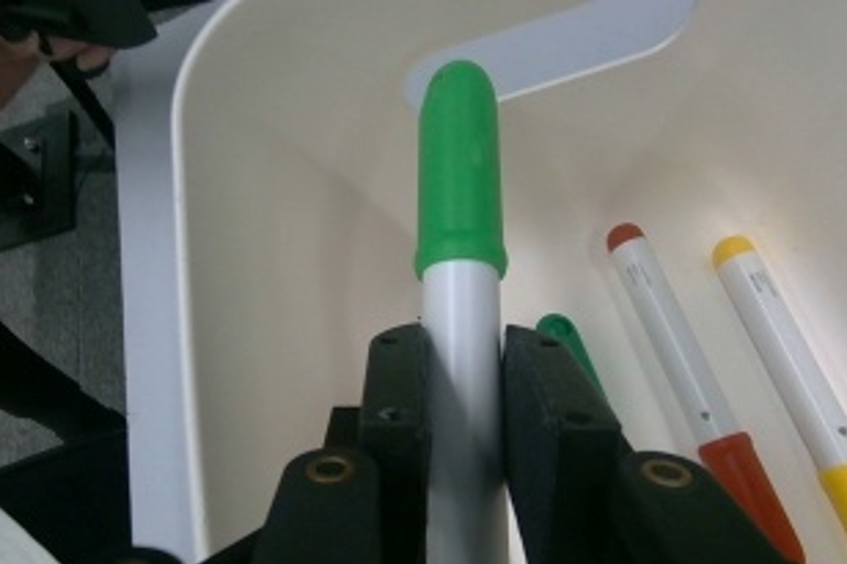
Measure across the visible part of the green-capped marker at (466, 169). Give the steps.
Physical size ≈ 1.7 cm
Edge pixels: (422, 169), (499, 169)
Apparent size = 499 − 422 = 77 px
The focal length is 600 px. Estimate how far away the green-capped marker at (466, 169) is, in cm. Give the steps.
Depth = focal length × physical size ÷ apparent size = 600 × 1.7 ÷ 77 = 13.2 cm
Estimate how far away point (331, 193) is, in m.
0.189
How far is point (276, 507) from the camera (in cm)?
6.4
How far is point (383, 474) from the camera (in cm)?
7.6
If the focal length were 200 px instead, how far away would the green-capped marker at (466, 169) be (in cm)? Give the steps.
Depth = focal length × physical size ÷ apparent size = 200 × 1.7 ÷ 77 = 4.4 cm
